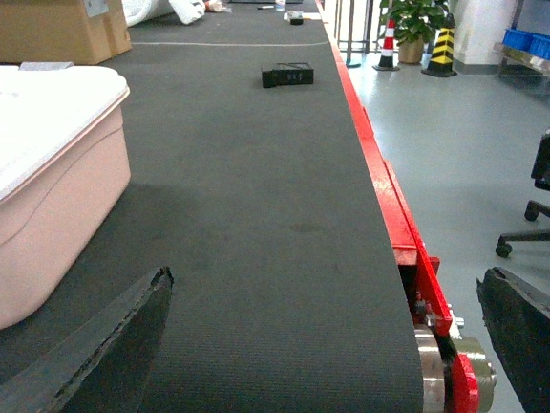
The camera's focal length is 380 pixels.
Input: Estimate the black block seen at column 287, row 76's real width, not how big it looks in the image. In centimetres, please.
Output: 6.3 cm
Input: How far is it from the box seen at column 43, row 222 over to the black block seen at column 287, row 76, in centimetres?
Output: 75.6 cm
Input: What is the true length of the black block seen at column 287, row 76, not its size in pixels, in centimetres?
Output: 13.5 cm
